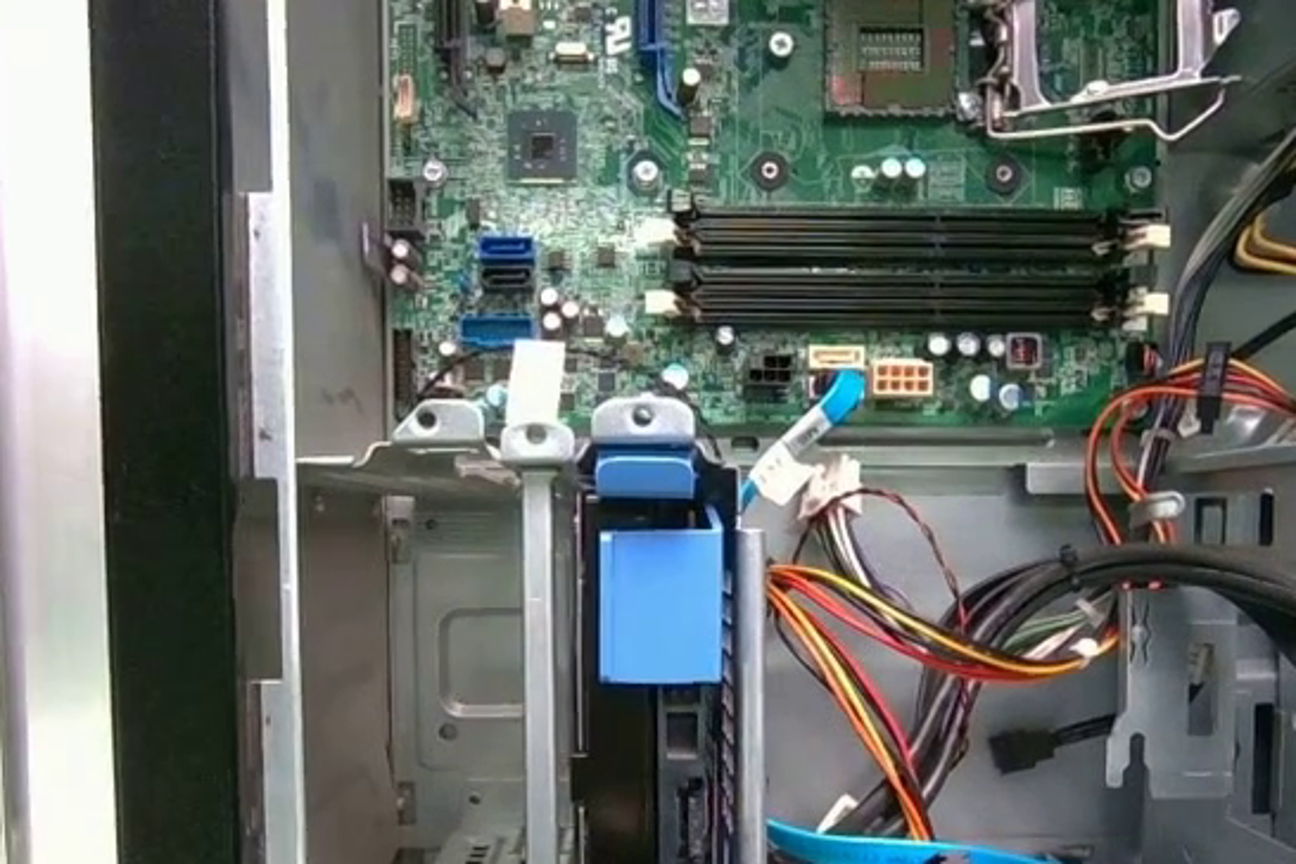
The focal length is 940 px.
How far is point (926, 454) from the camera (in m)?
0.31
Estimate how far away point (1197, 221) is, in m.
0.31
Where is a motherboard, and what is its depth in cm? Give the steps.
Location: (746, 193)
Edge pixels: (388, 211), (1150, 211)
Apparent span = 1150 - 388 = 762 px
Actual span ≈ 23.6 cm
Distance = focal length · actual span / apparent span = 940 · 23.6 / 762 = 29.1 cm
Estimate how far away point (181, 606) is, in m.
0.14
